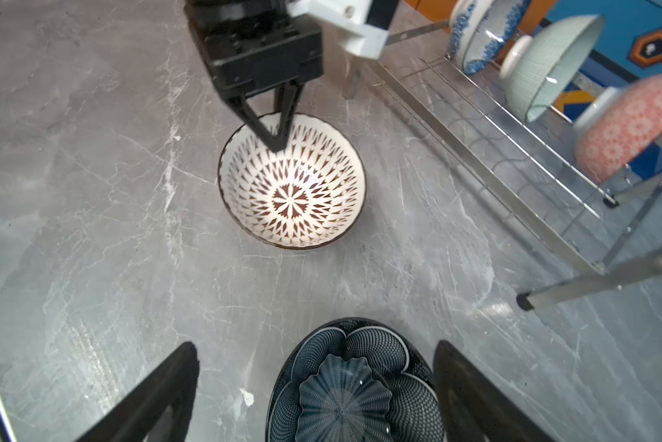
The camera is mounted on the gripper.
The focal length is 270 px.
the white patterned bowl at [293, 194] left or right of hand: Left.
sideways move to the dish rack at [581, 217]: 13.6 inches right.
camera depth of the white patterned bowl at [293, 194]: 9.8 inches.
the dish rack forward offset from the fingertips along the gripper's pointing direction: 9.7 inches.
